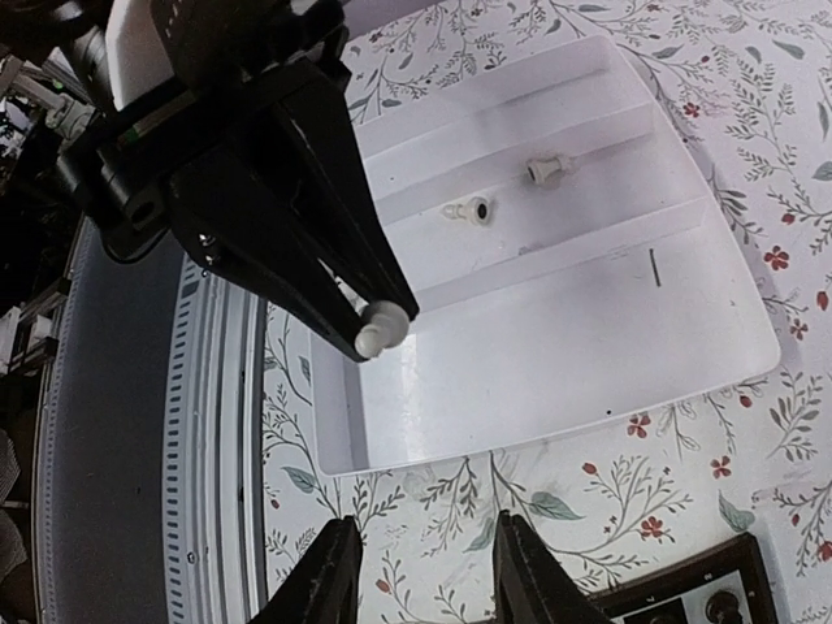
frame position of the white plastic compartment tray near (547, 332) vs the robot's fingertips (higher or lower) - higher
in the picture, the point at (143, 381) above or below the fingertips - above
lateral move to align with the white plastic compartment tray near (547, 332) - right by 8 centimeters
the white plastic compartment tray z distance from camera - 26 centimeters
